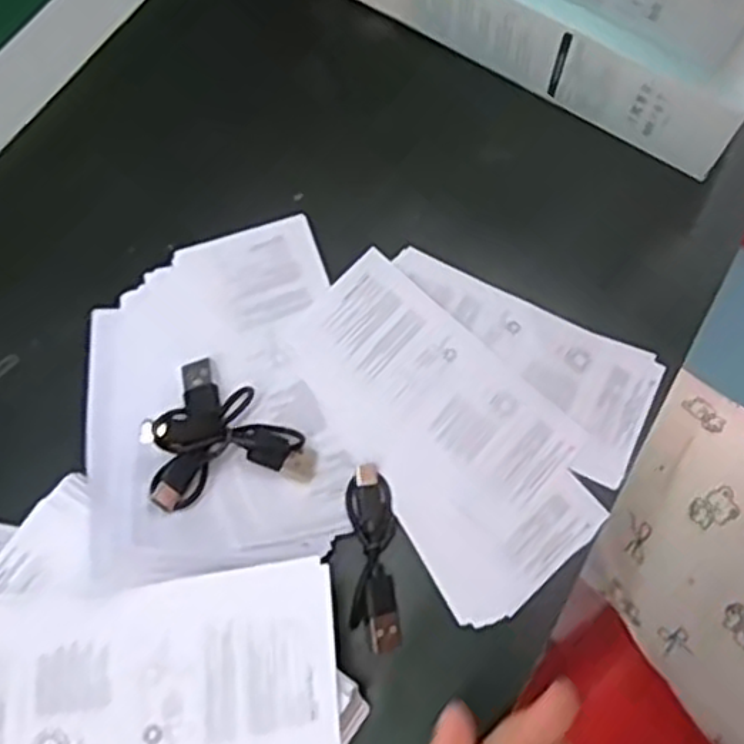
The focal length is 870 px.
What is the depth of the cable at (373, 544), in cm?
31.8
